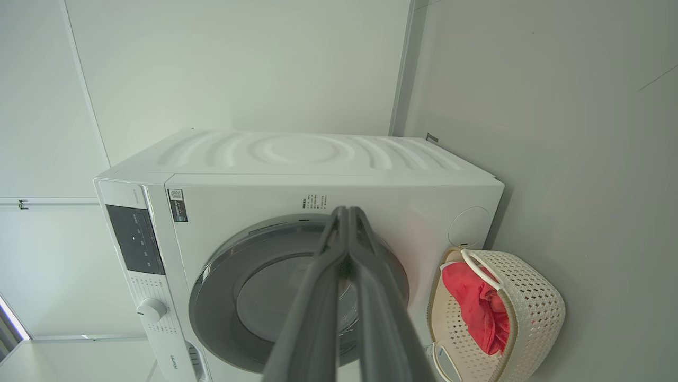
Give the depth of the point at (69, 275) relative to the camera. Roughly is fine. The point at (69, 275) sits about 105 cm away.
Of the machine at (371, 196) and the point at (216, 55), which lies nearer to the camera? The machine at (371, 196) is closest.
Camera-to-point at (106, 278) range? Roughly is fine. It's about 107 cm away.
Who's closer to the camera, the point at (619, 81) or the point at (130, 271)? The point at (619, 81), I think.
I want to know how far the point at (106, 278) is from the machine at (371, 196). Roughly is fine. roughly 124 cm
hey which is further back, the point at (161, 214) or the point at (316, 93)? The point at (316, 93), it's more distant.
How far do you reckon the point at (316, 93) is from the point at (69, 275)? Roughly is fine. 127 cm
